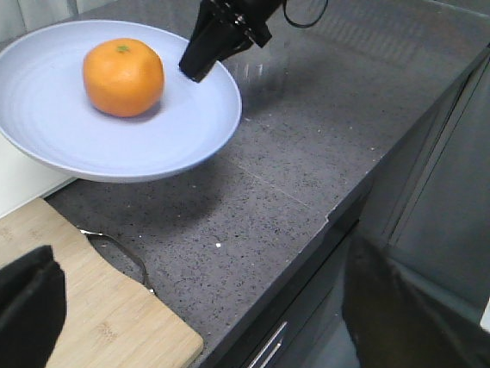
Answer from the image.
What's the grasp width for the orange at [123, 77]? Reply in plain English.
It measures about 7.1 cm.

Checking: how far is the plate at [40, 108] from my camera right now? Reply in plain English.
Roughly 37.8 cm.

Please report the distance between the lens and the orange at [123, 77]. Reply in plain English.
The depth is 36.5 cm.

